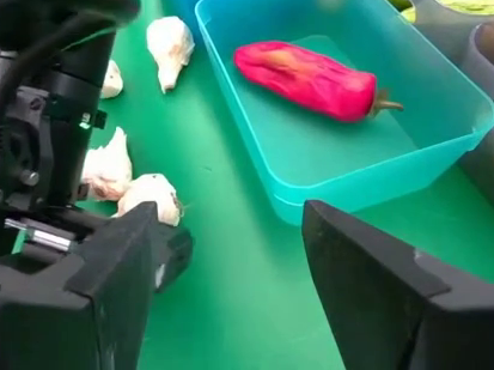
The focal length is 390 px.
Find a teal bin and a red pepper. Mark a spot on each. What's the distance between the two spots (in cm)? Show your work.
Teal bin: pixel (336, 164), depth ≈ 27.4 cm
Red pepper: pixel (306, 78), depth ≈ 28.5 cm
Offset across the image ≈ 6.5 cm
Depth offset = 28.5 - 27.4 = 1.1 cm
Distance = √(offset across the image² + depth offset²) = √(6.5² + 1.1²) = 6.6 cm
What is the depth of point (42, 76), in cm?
16.9
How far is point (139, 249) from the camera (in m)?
0.08
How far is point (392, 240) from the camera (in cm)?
7.8
